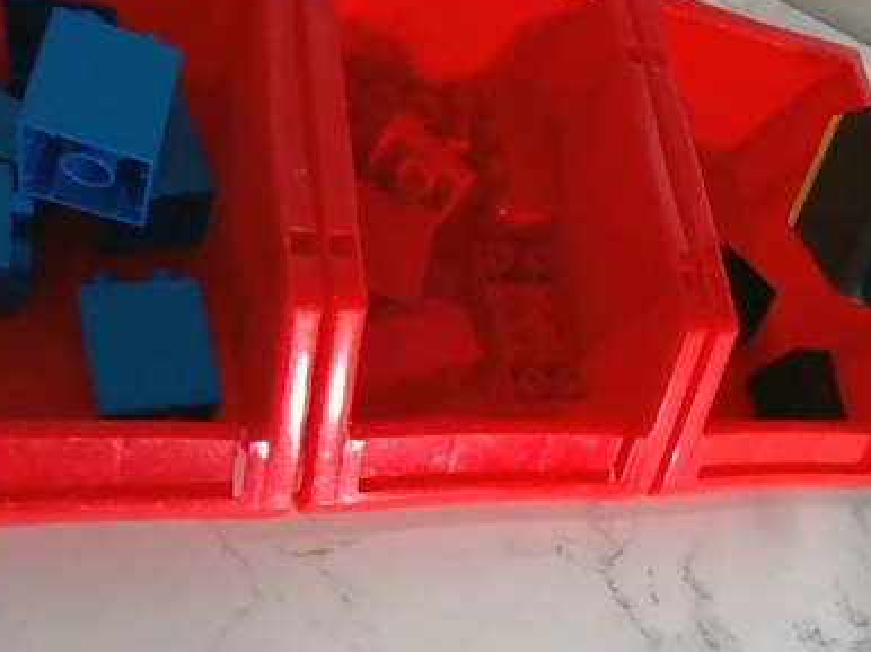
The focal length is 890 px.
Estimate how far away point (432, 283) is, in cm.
30.6
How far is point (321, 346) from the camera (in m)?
0.224
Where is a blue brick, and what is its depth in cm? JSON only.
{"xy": [102, 84], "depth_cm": 22.4}
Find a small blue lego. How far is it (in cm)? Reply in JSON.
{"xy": [181, 204], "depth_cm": 26.6}
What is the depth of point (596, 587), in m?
0.320
